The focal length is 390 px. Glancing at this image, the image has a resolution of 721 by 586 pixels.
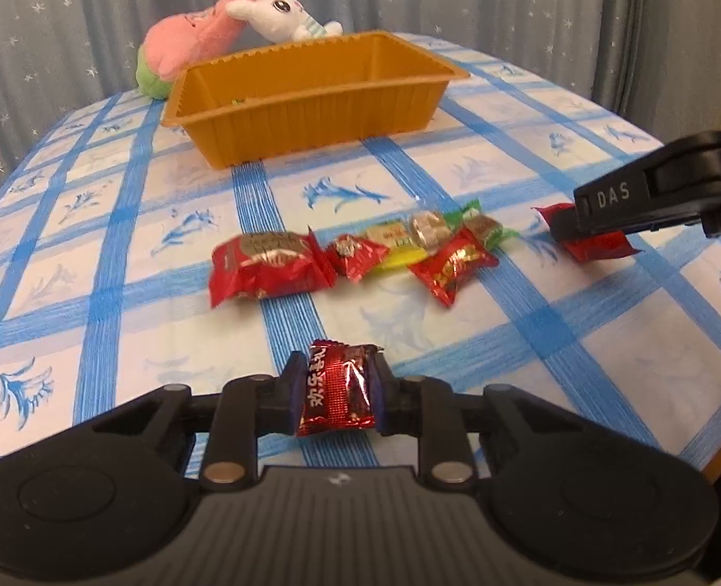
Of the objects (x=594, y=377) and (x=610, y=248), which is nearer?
(x=594, y=377)

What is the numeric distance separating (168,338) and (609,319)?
0.805ft

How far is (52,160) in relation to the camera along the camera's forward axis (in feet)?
1.288

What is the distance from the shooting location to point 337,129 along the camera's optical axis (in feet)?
1.065

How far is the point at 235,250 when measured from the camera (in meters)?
0.198

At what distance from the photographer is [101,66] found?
58.4cm

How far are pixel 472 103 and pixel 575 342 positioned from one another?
33.5 cm

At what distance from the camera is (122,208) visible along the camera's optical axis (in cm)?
29.0

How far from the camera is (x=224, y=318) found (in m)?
0.204

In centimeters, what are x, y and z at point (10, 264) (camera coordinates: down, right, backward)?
(-1.9, -31.6, -24.5)

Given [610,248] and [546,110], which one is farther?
[546,110]

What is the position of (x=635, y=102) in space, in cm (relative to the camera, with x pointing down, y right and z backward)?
(-65.8, 101.1, -101.6)

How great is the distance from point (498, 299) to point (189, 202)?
0.241 metres

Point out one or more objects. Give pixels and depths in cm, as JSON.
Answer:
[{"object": "dark red candy", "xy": [337, 389], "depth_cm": 14.0}]

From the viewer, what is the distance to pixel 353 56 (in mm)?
428

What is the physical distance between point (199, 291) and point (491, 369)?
0.168m

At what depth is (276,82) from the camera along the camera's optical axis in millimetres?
420

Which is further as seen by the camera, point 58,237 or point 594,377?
point 58,237
